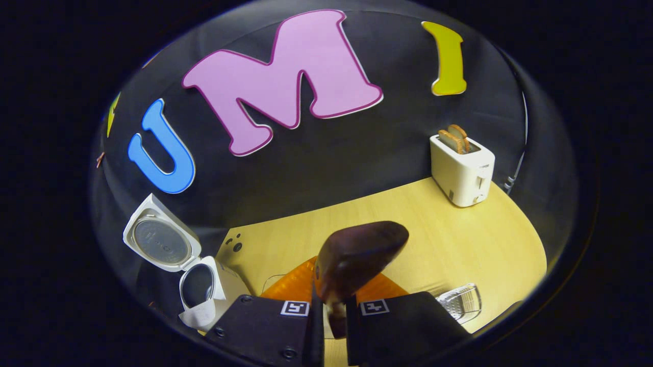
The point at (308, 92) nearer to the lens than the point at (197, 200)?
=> Yes.
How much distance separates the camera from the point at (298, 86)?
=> 24.7 cm.
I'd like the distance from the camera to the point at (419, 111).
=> 32.7 cm.
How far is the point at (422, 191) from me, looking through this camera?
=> 48.1 cm.
